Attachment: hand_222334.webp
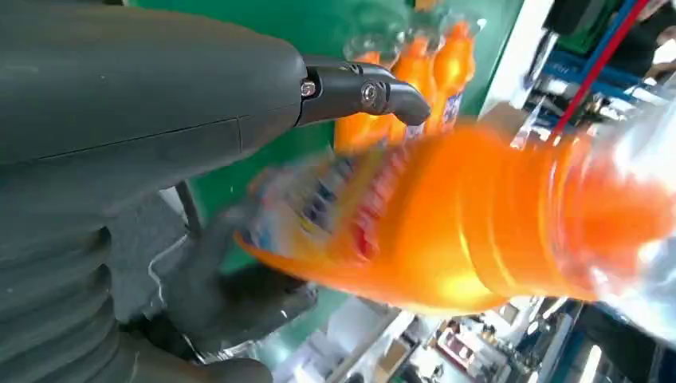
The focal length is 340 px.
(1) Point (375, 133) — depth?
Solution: 43.2 cm
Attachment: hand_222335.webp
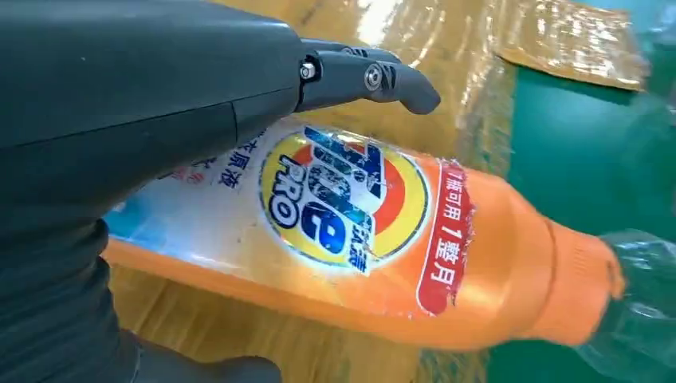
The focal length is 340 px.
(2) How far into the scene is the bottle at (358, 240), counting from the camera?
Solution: 12.4 cm
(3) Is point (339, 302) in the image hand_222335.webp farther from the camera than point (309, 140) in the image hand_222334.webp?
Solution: No
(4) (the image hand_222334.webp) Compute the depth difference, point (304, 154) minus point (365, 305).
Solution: -137.3 cm
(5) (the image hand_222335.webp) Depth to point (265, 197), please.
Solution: 12.5 cm
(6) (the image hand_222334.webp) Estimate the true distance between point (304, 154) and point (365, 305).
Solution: 152.3 cm
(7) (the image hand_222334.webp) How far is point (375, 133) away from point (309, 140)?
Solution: 9.1 cm
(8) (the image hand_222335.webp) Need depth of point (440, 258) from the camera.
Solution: 12.3 cm
